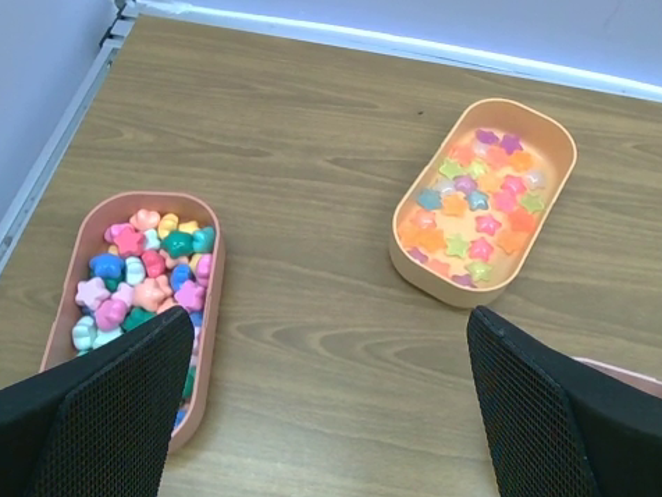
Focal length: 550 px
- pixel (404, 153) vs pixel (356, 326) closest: pixel (356, 326)
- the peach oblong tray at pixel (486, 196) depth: 18 in
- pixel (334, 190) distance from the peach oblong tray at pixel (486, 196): 5 in
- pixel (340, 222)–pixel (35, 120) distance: 12 in
